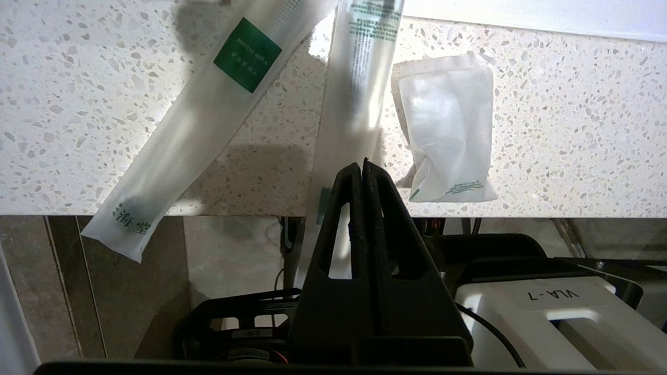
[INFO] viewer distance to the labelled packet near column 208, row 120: 0.18 m
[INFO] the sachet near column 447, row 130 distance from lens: 0.20 m
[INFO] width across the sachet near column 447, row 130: 0.05 m
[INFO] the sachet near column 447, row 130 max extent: 0.09 m
